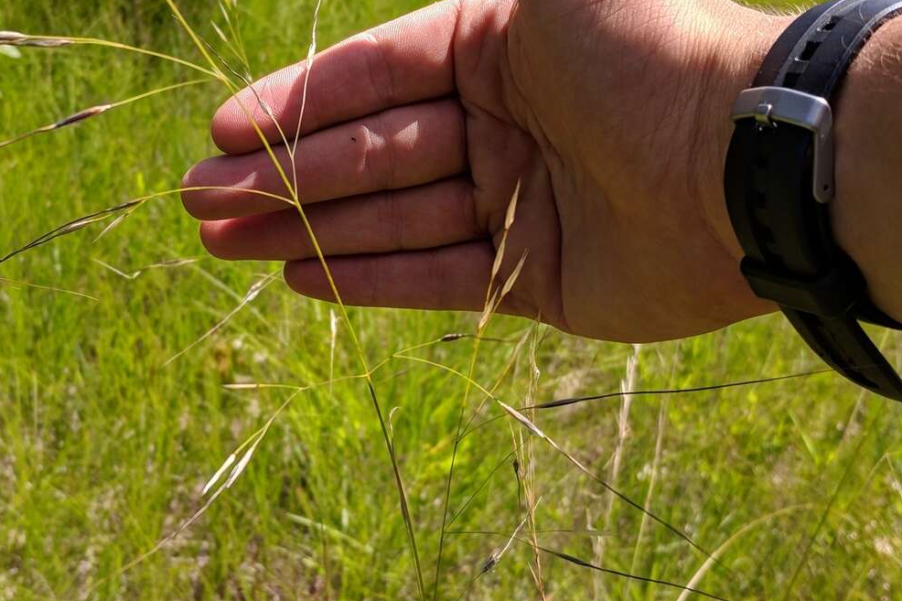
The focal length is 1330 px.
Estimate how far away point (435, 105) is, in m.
0.49
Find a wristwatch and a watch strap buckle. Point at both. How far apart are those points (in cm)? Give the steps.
Wristwatch: pixel (807, 183), depth ≈ 35.4 cm
Watch strap buckle: pixel (800, 119), depth ≈ 35.4 cm
Gap in the image plane ≈ 1.7 cm
Depth gap = 35.4 - 35.4 = 0.0 cm
Total distance = √(gap in the image plane² + depth gap²) = √(1.7² + 0.0²) = 1.7 cm
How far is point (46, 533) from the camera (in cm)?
51.1
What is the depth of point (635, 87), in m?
0.42
